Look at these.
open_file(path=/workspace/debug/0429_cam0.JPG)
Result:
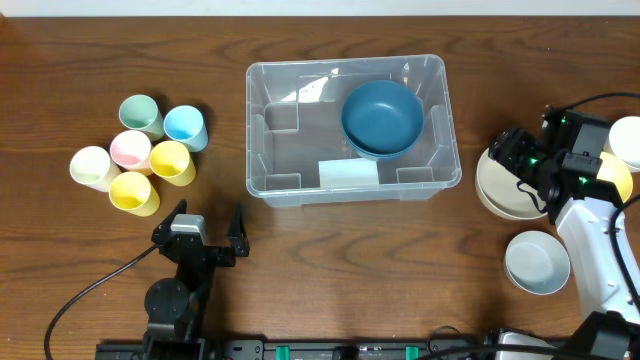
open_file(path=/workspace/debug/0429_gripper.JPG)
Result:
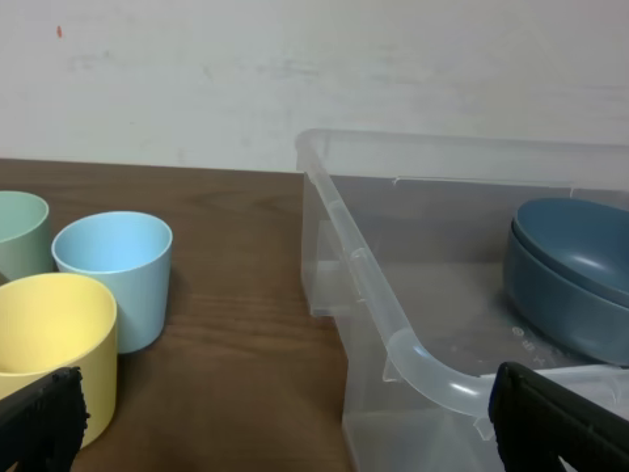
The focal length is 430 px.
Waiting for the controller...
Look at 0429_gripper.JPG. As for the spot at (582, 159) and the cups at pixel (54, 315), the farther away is the spot at (582, 159).
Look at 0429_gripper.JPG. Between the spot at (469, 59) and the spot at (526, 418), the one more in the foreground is the spot at (526, 418).
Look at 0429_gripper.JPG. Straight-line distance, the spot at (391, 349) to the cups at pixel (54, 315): 20.6cm.
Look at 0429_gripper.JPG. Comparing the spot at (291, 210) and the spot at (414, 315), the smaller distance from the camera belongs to the spot at (414, 315).
